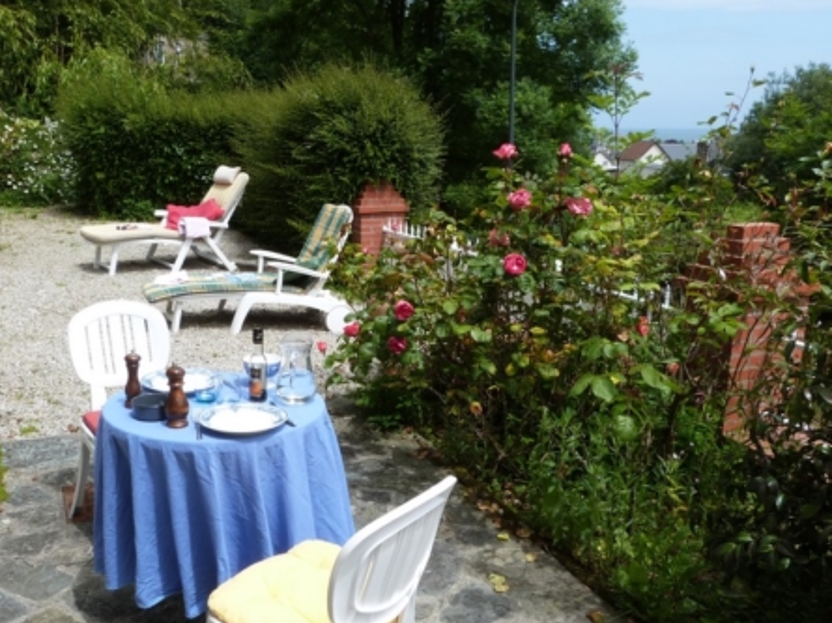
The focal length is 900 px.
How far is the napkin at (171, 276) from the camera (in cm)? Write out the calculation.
Edges: (149, 283), (189, 278)
Physical size ≈ 33.0 cm
Size in the image = √((189 − 149)² + (283 − 278)²) = 40 px
Distance = focal length × physical size / size in the image = 900 × 33.0 / 40 = 742.5 cm
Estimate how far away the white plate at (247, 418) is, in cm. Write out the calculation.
Edges: (197, 419), (287, 418)
Physical size ≈ 29.2 cm
Size in the image = √((287 − 197)² + (419 − 418)²) = 90 px
Distance = focal length × physical size / size in the image = 900 × 29.2 / 90 = 292.0 cm
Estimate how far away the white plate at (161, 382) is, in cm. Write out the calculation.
Edges: (141, 382), (216, 382)
Physical size ≈ 27.6 cm
Size in the image = 216 − 141 = 75 px
Distance = focal length × physical size / size in the image = 900 × 27.6 / 75 = 331.2 cm
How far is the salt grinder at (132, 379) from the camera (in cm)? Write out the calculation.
Edges: (131, 351), (131, 407)
Physical size ≈ 20.0 cm
Size in the image = 407 − 351 = 56 px
Distance = focal length × physical size / size in the image = 900 × 20.0 / 56 = 321.4 cm
